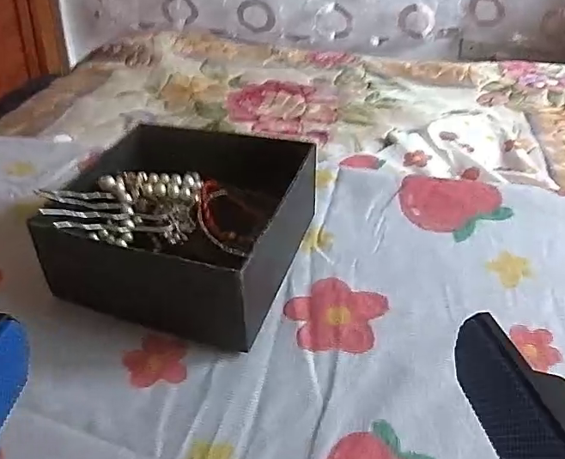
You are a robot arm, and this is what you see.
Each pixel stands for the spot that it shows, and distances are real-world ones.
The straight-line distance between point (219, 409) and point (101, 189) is 6.2 in.
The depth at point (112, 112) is 42.1 in.
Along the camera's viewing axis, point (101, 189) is 12.4 in out.
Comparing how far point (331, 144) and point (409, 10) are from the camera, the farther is point (409, 10).
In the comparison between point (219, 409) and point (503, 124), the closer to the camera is point (219, 409).
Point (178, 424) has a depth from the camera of 9.1 in.
